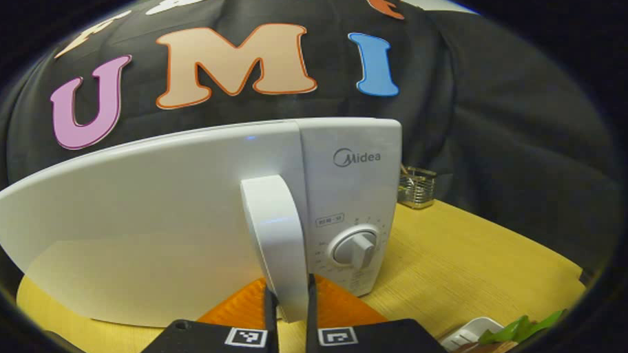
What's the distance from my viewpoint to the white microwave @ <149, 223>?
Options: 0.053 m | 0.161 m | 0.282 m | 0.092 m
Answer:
0.092 m
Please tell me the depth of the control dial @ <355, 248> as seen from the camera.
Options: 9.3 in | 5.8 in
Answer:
5.8 in
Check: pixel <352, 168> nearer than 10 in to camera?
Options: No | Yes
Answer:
Yes
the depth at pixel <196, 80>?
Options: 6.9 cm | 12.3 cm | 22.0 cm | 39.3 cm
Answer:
39.3 cm
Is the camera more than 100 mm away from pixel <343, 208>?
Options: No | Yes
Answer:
Yes
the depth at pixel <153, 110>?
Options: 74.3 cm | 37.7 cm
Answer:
37.7 cm
